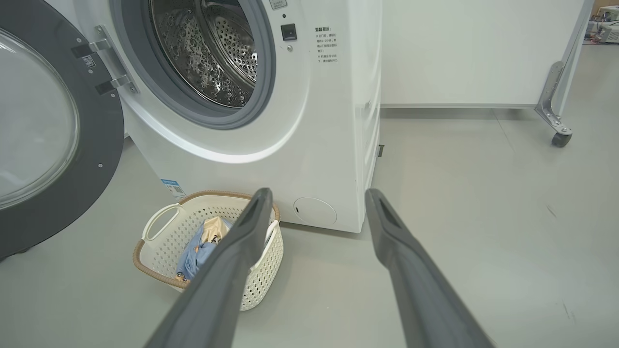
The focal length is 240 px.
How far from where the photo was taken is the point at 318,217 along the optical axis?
543 mm

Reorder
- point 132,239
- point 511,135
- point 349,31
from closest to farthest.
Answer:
1. point 349,31
2. point 132,239
3. point 511,135

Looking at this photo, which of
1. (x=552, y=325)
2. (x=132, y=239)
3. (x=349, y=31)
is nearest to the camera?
(x=349, y=31)

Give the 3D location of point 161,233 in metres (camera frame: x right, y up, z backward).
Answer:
(-0.322, -0.090, -0.518)

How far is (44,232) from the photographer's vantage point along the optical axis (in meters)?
0.38

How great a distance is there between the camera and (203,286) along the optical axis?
6.4 cm

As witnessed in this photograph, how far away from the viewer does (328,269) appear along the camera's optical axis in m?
0.52

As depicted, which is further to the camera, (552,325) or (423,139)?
(423,139)

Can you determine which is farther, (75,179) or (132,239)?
(132,239)

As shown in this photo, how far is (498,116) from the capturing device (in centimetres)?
89.2

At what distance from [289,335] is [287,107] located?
1.341ft

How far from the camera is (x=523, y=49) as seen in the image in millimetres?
723

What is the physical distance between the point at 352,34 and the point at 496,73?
77.2 centimetres

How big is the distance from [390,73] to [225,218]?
0.76m

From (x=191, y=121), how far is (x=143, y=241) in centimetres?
26.8

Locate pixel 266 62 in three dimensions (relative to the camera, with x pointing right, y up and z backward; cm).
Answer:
(-6.7, 20.7, -37.6)

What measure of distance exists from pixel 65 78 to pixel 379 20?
2.090ft

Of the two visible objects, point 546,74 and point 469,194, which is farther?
point 546,74

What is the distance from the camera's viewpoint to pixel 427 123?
93.1cm

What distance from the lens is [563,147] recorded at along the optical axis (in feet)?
2.29

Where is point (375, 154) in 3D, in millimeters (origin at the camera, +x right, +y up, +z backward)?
(213, 120, -756)

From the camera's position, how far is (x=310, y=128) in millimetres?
404

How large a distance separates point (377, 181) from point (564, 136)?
59.3 cm
